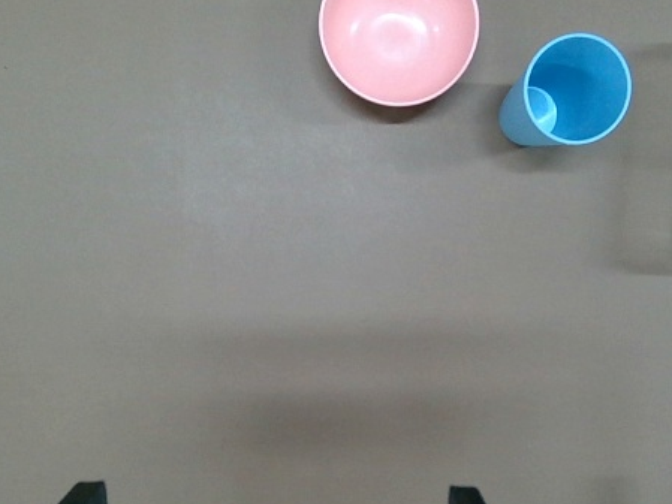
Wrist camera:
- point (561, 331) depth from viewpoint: 56.4 centimetres.
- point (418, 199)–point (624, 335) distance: 24.3 centimetres.
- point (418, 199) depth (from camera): 55.6 centimetres.
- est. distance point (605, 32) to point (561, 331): 28.4 centimetres.
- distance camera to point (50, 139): 54.3 centimetres.
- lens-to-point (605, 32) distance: 55.7 centimetres.
